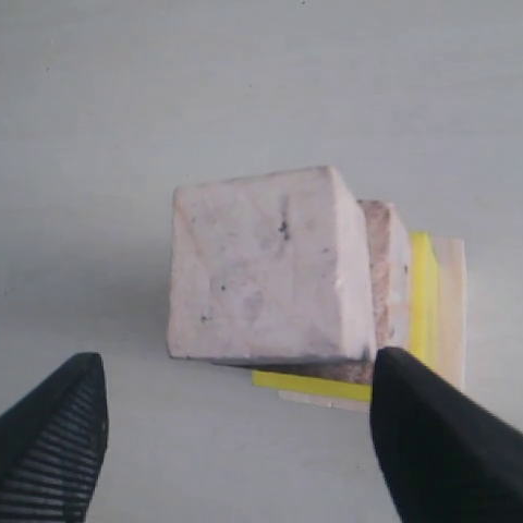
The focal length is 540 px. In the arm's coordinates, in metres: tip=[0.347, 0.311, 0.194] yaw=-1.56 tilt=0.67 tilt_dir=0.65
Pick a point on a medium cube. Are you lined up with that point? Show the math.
Medium cube: at (389, 271)
Where the gripper would land if lowered straight down: (321, 370)
Error right in the picture ≈ 0.028 m
Error up in the picture ≈ 0.030 m
Picture right, in the arm's axes = (cos(yaw), sin(yaw)) = (cos(-1.56), sin(-1.56)) = (0.011, -1.000)
Picture up, in the arm's axes = (-sin(yaw), cos(yaw)) = (1.000, 0.011)
Move = error right · picture right + error up · picture up = 0.028 · (0.011, -1.000) + 0.030 · (1.000, 0.011) = (0.030, -0.028) m
Goal = tip + move = (0.347, 0.311) + (0.030, -0.028) = (0.377, 0.283) m
Length of the move = √(0.030² + (-0.028)²) = 0.041 m
Lined up (within 0.02 m)? 0.041 ≥ 0.02, so no
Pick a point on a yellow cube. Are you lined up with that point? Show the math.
Yellow cube: at (422, 295)
Where the gripper would land if lowered straight down: (321, 370)
Error right in the picture ≈ 0.032 m
Error up in the picture ≈ 0.027 m
Picture right, in the arm's axes = (cos(yaw), sin(yaw)) = (cos(-1.56), sin(-1.56)) = (0.011, -1.000)
Picture up, in the arm's axes = (-sin(yaw), cos(yaw)) = (1.000, 0.011)
Move = error right · picture right + error up · picture up = 0.032 · (0.011, -1.000) + 0.027 · (1.000, 0.011) = (0.027, -0.032) m
Goal = tip + move = (0.347, 0.311) + (0.027, -0.032) = (0.374, 0.279) m
Length of the move = √(0.027² + (-0.032)²) = 0.042 m
Lined up (within 0.02 m)? 0.042 ≥ 0.02, so no
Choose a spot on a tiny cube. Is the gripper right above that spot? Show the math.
Tiny cube: at (262, 267)
Where the gripper would land if lowered straight down: (321, 370)
Error right in the picture ≈ 0.007 m (measured in the arm's xy plane; from this camera angle, the point appears left of the landing spot)
Error up in the picture ≈ 0.027 m
Picture right, in the arm's axes = (cos(yaw), sin(yaw)) = (cos(-1.56), sin(-1.56)) = (0.011, -1.000)
Picture up, in the arm's axes = (-sin(yaw), cos(yaw)) = (1.000, 0.011)
Move = error right · picture right + error up · picture up = 0.007 · (0.011, -1.000) + 0.027 · (1.000, 0.011) = (0.027, -0.007) m
Goal = tip + move = (0.347, 0.311) + (0.027, -0.007) = (0.374, 0.304) m
Length of the move = √(0.027² + (-0.007)²) = 0.028 m
Lined up (within 0.02 m)? 0.028 ≥ 0.02, so no
